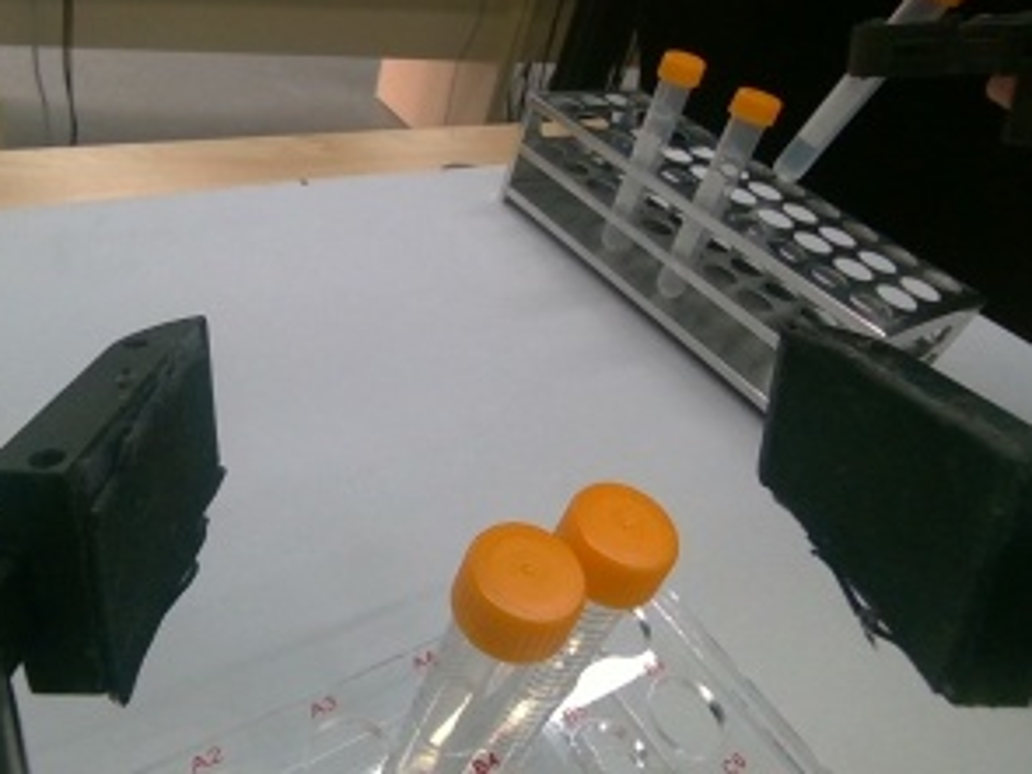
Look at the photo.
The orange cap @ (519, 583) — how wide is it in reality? 2.0 centimeters.
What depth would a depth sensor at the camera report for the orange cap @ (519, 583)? 12.2 centimeters.
